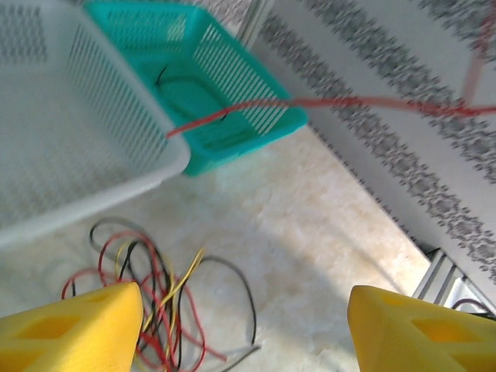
> you're the gripper. is the white basket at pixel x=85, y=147 less than 30 cm from your fingertips? (Y/N)
N
